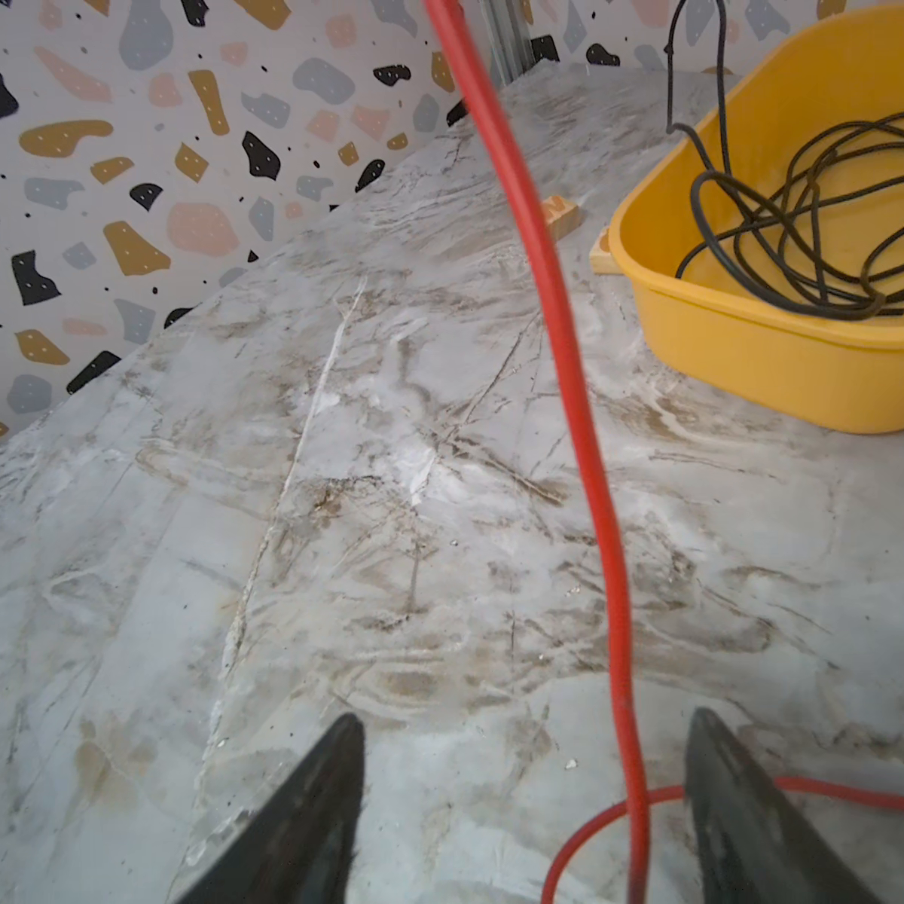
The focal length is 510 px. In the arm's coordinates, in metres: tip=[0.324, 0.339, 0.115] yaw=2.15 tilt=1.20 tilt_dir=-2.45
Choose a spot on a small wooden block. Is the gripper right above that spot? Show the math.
Small wooden block: pixel (560, 212)
Where the gripper would land: (606, 816)
Offset right in the image ≈ 0.011 m, after correcting for the viewing angle (in raw pixels, the point is left of the landing spot)
Offset up in the image ≈ 0.332 m
Image right, in the arm's axes = (cos(yaw), sin(yaw)) = (cos(2.15), sin(2.15)) = (-0.547, 0.837)
Image up, in the arm's axes = (-sin(yaw), cos(yaw)) = (-0.837, -0.547)
Move = offset right × image right + offset up × image up = 0.011 × (-0.547, 0.837) + 0.332 × (-0.837, -0.547) = (-0.284, -0.172) m
New position = tip + move = (0.324, 0.339) + (-0.284, -0.172) = (0.040, 0.167) m
Distance to move = √((-0.284)² + (-0.172)²) = 0.332 m
Lined up (within 0.02 m)? 0.332 ≥ 0.02, so no
